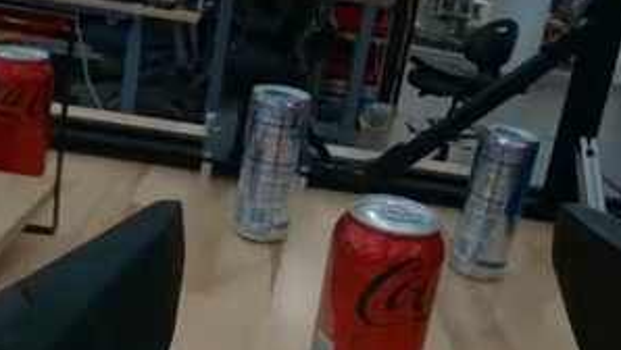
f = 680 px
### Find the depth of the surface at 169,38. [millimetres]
3371 mm

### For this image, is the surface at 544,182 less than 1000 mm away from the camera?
yes

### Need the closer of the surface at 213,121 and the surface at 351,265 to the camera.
the surface at 351,265

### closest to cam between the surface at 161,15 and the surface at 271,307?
the surface at 271,307

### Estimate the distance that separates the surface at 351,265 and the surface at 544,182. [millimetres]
514 mm

